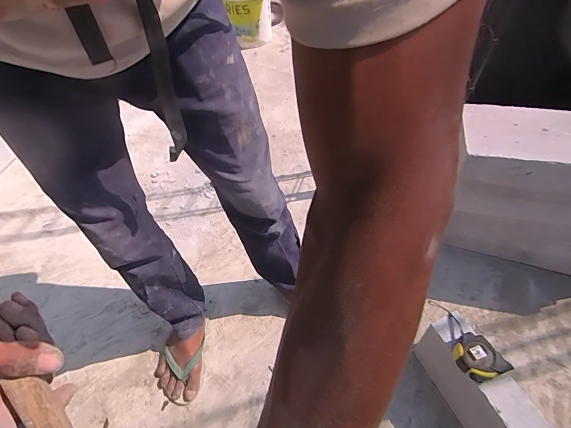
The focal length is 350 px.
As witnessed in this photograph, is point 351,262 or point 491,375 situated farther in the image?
point 491,375

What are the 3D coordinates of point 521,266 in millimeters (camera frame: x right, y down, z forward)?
(691, 155, 1035)

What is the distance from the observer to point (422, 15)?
0.127 meters

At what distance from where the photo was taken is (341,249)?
0.554 feet

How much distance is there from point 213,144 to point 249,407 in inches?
25.65

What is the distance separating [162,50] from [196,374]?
0.772 m

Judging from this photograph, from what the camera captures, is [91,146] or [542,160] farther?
[542,160]

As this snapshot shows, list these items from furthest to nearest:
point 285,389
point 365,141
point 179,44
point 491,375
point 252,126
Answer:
point 491,375, point 252,126, point 179,44, point 285,389, point 365,141

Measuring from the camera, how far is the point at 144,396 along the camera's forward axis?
0.897 m

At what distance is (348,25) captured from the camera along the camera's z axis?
12.8 centimetres

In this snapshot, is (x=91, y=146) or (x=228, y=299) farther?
(x=228, y=299)

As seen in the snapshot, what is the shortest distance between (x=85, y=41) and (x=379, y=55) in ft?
1.131

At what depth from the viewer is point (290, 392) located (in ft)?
0.642

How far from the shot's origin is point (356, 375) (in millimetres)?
175

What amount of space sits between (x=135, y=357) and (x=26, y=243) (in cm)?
56.4

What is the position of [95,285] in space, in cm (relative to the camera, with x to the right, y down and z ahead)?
(-58.0, 21.7, 107.8)

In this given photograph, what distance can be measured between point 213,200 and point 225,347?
53.9 cm

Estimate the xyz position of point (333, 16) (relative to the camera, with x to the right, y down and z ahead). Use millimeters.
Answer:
(18, -72, 128)

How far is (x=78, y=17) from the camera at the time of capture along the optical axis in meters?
0.337

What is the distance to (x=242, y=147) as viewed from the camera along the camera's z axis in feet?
1.940

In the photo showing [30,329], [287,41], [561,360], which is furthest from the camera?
[287,41]

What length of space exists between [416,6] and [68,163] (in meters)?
0.520

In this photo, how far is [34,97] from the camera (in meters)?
0.464
